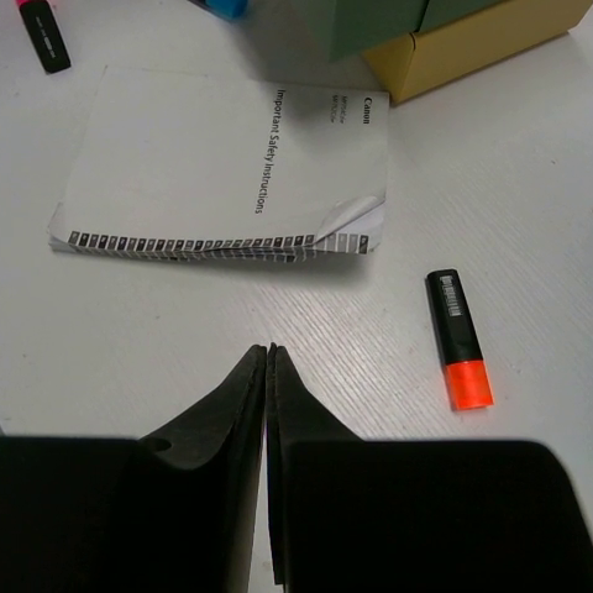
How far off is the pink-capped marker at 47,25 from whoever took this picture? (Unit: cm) About 43.8 cm
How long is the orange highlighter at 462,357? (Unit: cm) About 10.4 cm
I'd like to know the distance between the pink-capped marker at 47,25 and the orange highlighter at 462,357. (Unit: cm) About 46.2 cm
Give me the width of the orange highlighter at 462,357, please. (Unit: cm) About 2.6 cm
